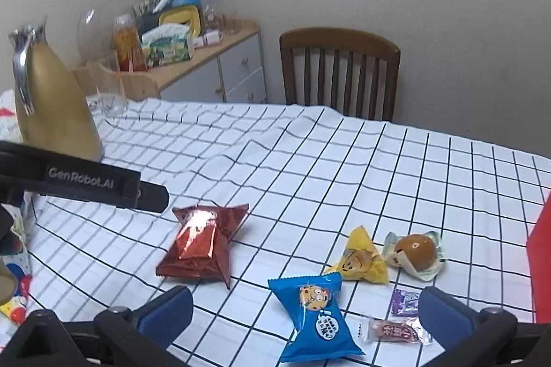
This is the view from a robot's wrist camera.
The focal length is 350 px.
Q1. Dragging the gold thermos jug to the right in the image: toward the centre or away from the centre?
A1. Toward the centre

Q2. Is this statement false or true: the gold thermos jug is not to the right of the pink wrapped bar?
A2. True

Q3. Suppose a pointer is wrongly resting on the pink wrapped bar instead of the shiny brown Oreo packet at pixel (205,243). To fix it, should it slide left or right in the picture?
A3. Left

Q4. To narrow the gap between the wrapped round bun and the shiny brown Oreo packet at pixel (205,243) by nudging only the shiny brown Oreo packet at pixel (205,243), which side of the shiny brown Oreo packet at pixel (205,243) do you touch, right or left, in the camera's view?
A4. Left

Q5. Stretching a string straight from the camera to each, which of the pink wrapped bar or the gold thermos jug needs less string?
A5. The pink wrapped bar

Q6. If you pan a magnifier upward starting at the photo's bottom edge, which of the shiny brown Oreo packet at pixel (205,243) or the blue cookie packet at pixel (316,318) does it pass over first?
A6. The blue cookie packet

